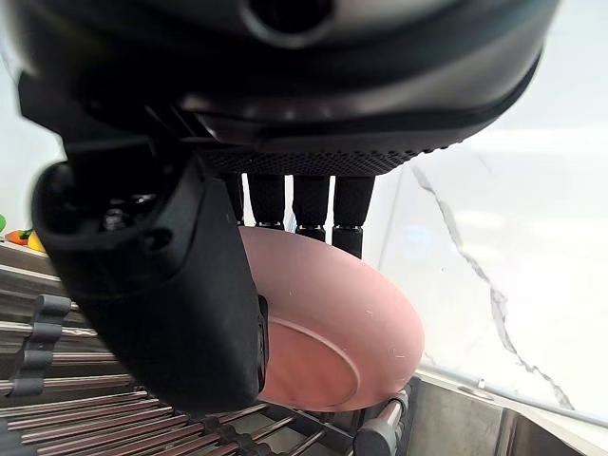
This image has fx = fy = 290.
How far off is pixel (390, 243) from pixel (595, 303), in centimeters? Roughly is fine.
~26cm

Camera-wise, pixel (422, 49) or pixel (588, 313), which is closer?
pixel (422, 49)

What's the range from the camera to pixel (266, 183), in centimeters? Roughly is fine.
~11cm

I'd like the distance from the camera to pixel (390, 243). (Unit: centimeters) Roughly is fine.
~49cm

